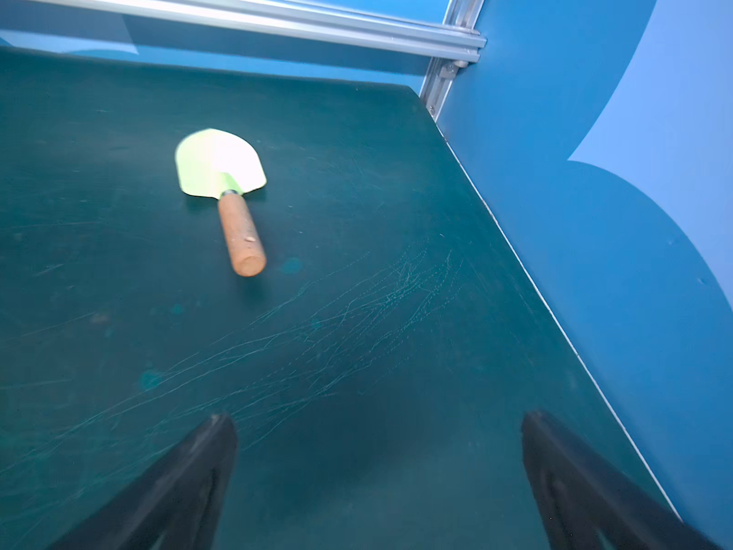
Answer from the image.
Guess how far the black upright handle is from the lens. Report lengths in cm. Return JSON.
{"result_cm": null}
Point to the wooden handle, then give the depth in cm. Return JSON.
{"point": [242, 235], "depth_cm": 25.3}
